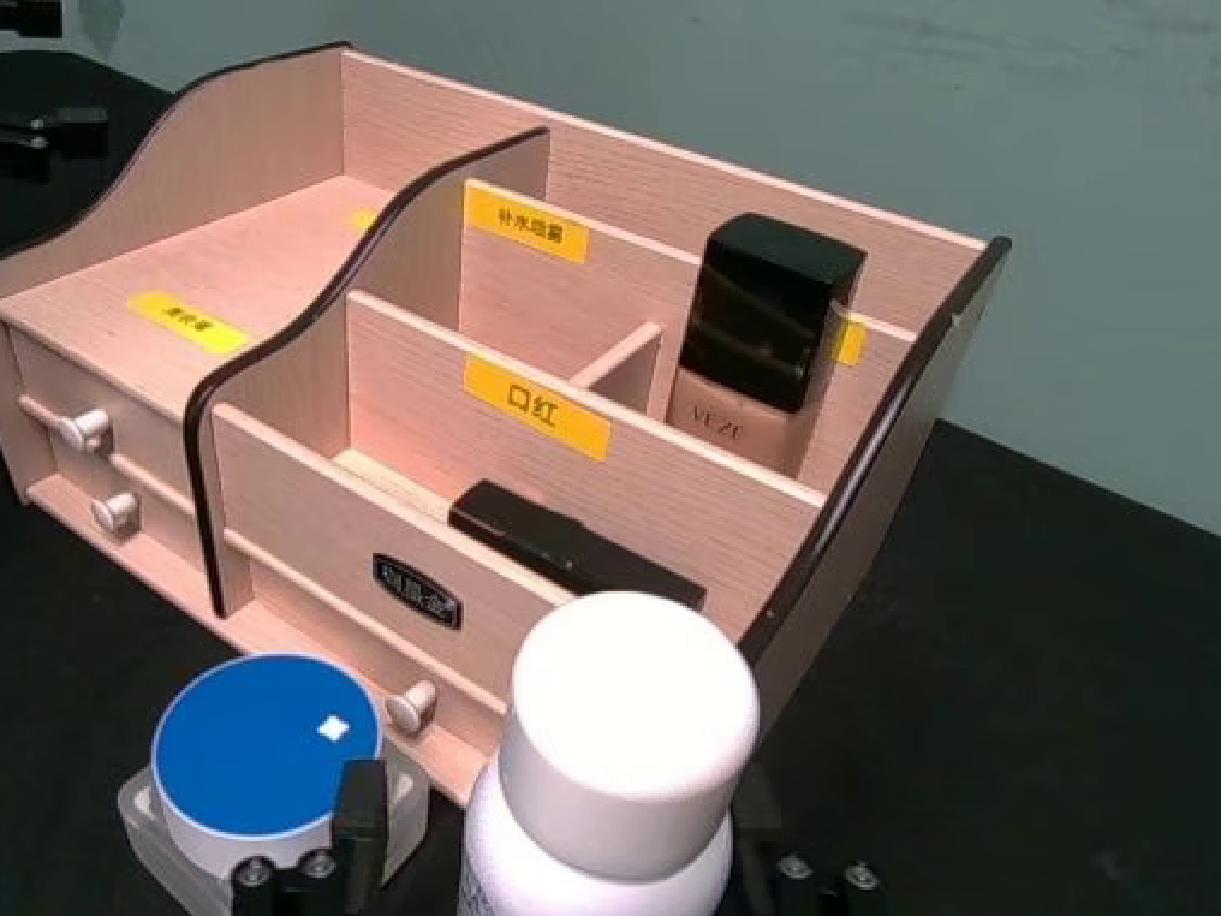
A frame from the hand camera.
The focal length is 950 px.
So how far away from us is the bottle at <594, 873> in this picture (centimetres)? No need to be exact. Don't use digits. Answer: thirteen centimetres
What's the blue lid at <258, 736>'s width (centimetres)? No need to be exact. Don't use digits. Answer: five centimetres
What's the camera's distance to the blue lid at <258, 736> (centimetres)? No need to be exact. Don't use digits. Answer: twenty-three centimetres
